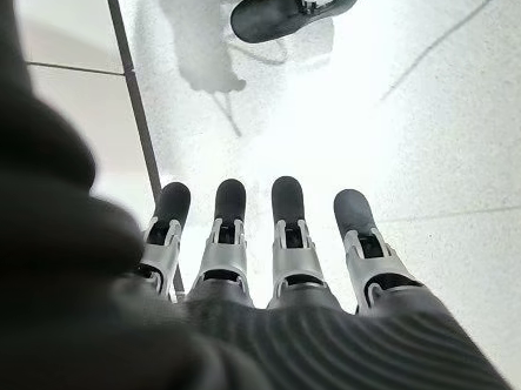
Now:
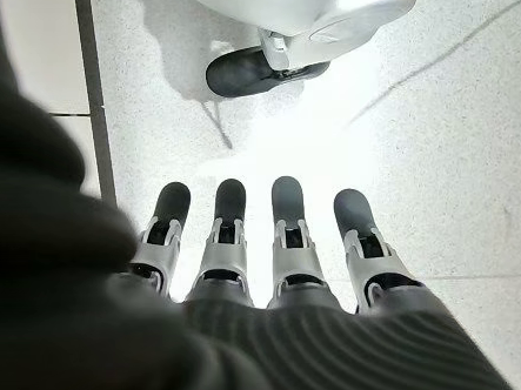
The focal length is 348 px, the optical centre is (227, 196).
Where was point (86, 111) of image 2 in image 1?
[121, 70]
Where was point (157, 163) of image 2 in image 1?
[192, 121]
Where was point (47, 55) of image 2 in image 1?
[80, 14]
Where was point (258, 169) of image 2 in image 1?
[292, 116]
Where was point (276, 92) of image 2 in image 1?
[305, 33]
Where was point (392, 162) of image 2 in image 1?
[432, 93]
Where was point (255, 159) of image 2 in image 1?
[288, 106]
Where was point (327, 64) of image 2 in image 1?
out of view
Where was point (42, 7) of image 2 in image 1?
out of view
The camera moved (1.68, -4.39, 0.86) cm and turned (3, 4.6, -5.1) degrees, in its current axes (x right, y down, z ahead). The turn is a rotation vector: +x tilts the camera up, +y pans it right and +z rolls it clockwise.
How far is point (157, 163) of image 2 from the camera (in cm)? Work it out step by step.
Match in image 1: (192, 121)
Lens distortion: small
With the camera's turn undone = (192, 121) rotated by (-3, -4.6, 5.1) degrees = (170, 135)
Disparity in y = 135 - 163 = -28 px
Pixels from centre = 135 - 196 = -61 px
Depth = (focal length · move down - pixels from centre · move ahead) / disparity = (348 · (-4.39) - (-61) · 0.86) / (-28) = (-1527.72 - (-52.46)) / (-28) = -1475.26 / (-28) = 52.7 cm
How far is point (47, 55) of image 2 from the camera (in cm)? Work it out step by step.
Match in image 1: (80, 14)
Lens distortion: small
With the camera's turn undone = (80, 14) rotated by (-3, -4.6, 5.1) degrees = (67, 17)
Disparity in y = 17 - 55 = -38 px
Pixels from centre = 17 - 196 = -179 px
Depth = (focal length · move down - pixels from centre · move ahead) / disparity = (348 · (-4.39) - (-179) · 0.86) / (-38) = (-1527.72 - (-153.94)) / (-38) = -1373.78 / (-38) = 36.2 cm
